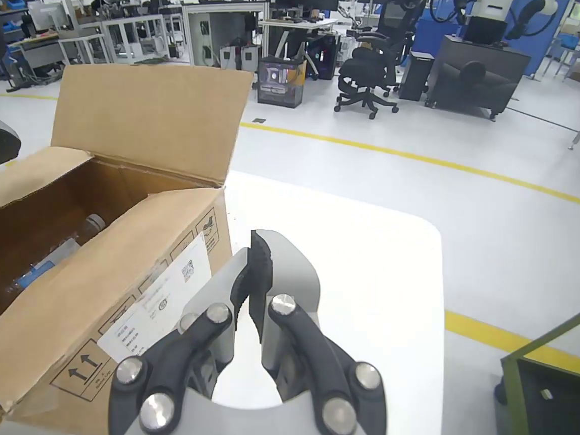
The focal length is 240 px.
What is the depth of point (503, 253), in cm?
118.6
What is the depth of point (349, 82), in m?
2.43
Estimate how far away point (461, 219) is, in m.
1.37
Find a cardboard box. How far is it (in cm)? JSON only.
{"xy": [140, 148], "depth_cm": 28.4}
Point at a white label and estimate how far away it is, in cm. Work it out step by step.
Position in the image: (156, 313)
Opposite edges: (113, 358), (208, 257)
Span in the image = √((208 - 113)² + (358 - 257)²) = 139 px
Real span ≈ 12.3 cm
Distance from the camera = focal length · real span / span in the image = 240 · 12.3 / 139 = 21.2 cm
